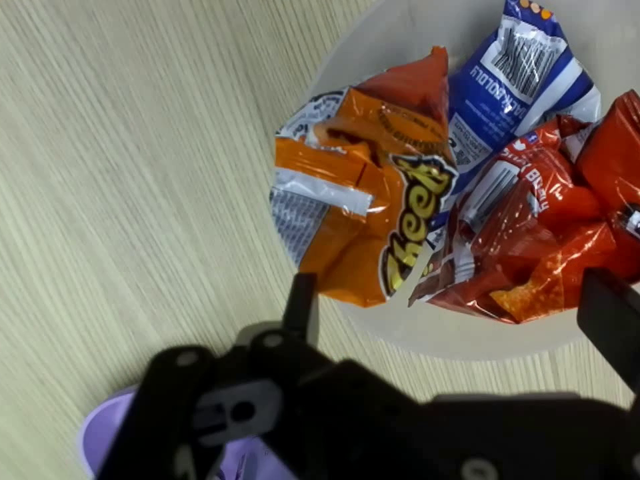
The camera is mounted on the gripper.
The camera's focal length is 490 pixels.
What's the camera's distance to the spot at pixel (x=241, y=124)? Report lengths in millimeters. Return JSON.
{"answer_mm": 304}
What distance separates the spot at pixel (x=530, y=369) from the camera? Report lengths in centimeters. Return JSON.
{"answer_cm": 37.1}
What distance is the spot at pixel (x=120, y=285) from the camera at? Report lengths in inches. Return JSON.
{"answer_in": 14.1}
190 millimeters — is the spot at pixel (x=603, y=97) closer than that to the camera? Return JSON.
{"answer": false}
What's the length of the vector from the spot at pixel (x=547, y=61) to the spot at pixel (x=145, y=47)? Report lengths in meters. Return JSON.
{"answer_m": 0.222}
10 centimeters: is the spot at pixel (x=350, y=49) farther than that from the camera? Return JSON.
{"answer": true}
